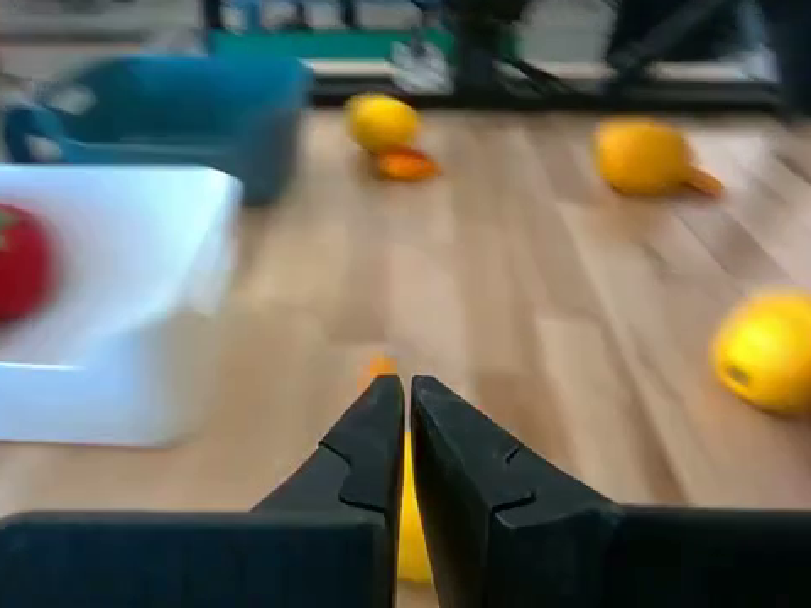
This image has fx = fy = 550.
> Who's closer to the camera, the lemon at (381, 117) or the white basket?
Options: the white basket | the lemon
the white basket
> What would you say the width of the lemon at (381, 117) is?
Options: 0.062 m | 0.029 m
0.062 m
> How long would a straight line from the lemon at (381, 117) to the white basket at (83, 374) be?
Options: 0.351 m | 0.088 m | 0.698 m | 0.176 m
0.351 m
